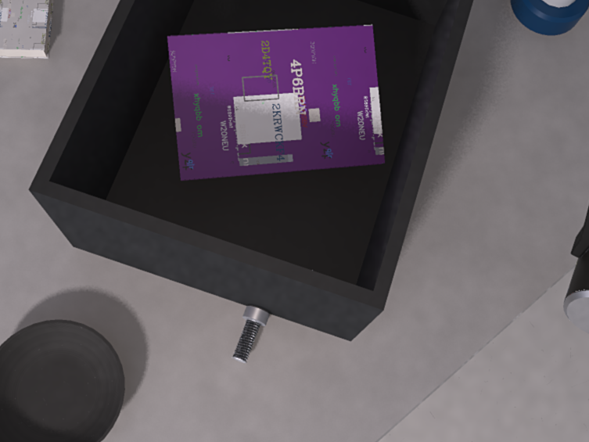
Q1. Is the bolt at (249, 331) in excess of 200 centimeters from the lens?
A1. No.

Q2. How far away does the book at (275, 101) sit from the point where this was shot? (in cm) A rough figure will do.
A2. 72 centimeters.

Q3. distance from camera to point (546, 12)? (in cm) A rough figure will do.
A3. 83 centimeters.

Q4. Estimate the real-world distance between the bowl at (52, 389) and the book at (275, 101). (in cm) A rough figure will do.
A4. 35 centimeters.

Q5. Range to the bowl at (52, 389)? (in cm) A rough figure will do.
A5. 69 centimeters.

